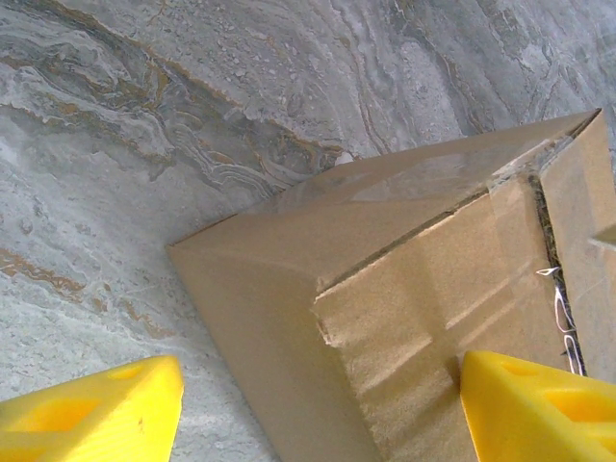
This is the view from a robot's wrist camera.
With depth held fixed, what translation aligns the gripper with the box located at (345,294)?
Approximately 5mm right and 27mm up.
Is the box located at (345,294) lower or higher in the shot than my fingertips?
In the shot, the box located at (345,294) appears higher than the fingertips.
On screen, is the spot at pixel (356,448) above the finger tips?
No.
